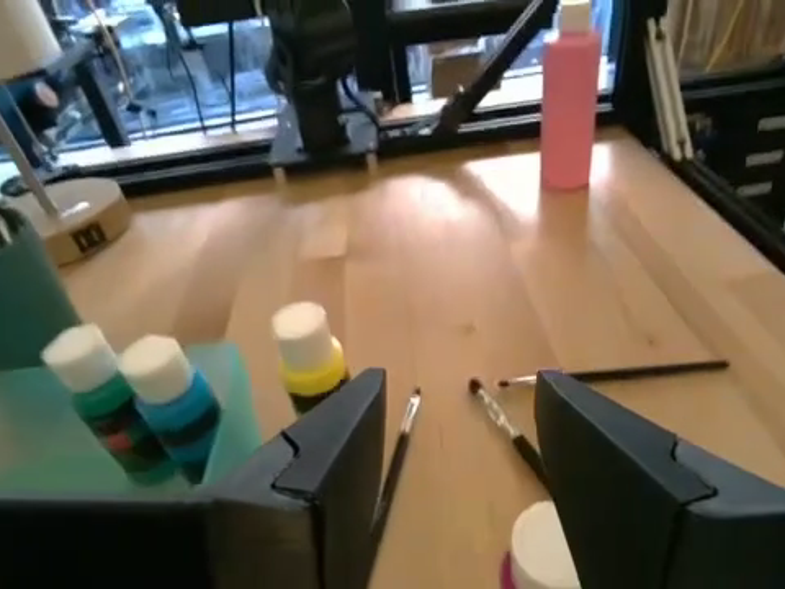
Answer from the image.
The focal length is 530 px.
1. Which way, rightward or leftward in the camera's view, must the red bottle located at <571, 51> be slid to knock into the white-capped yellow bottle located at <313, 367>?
leftward
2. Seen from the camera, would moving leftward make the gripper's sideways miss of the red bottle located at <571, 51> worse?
yes
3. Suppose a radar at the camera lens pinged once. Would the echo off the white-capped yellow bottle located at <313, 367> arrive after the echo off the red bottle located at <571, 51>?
no
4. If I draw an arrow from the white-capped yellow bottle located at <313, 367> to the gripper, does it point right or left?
right
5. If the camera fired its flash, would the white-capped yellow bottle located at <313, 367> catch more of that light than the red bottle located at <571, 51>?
yes
